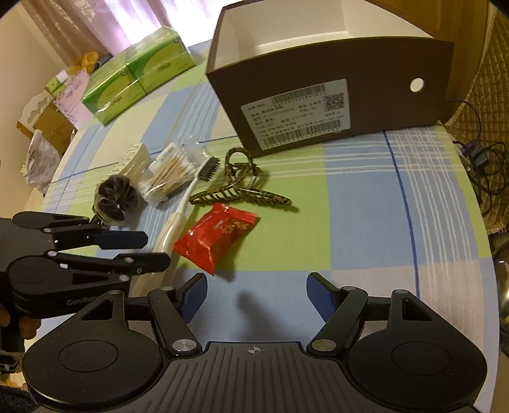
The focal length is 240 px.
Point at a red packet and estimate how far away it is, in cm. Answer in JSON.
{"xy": [205, 243], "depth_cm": 18.9}
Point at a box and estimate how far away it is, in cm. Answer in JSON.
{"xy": [297, 72], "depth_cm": 16.6}
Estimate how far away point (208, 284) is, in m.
0.20
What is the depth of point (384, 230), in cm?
18.1
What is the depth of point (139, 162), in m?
0.28
